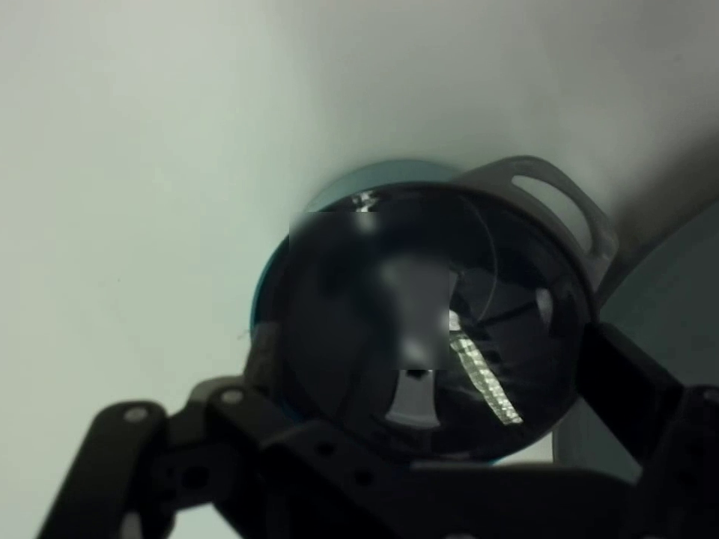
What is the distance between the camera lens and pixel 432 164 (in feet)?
0.831

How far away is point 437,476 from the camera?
0.307ft

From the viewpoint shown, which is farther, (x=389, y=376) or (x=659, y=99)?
(x=659, y=99)

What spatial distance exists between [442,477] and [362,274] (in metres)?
0.085

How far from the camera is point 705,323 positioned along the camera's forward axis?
26.7 centimetres

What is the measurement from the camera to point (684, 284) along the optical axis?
258mm

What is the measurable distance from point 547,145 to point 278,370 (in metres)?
0.168

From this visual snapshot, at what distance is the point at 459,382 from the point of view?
0.181m

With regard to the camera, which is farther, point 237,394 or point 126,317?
point 126,317

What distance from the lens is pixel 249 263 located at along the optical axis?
0.273 meters

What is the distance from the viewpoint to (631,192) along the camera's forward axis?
25.6 cm

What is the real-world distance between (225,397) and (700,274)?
232 mm

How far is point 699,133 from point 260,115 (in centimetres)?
19.0

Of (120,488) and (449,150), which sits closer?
(120,488)

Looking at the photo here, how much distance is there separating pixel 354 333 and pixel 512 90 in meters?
0.135

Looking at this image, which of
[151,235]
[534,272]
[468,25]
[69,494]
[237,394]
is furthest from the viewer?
[151,235]

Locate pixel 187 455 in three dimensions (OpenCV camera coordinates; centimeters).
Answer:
(-3.5, 3.8, 11.0)

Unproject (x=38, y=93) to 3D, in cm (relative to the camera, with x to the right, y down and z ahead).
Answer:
(-14.9, -8.2, 24.6)

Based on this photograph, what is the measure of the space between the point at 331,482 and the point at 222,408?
1.38 inches

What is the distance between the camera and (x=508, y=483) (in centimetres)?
9.5

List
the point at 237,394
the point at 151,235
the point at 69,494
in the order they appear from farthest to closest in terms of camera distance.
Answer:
the point at 151,235, the point at 237,394, the point at 69,494

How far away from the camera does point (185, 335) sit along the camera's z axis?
11.38 inches

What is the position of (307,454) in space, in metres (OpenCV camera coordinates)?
(-0.009, 0.030, 0.090)
